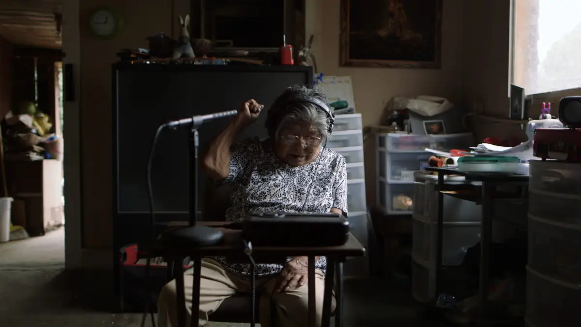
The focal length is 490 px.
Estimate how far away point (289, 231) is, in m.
1.132
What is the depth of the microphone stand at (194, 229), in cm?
115.7
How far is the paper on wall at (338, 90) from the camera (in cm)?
357.4
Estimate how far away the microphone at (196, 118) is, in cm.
115.9
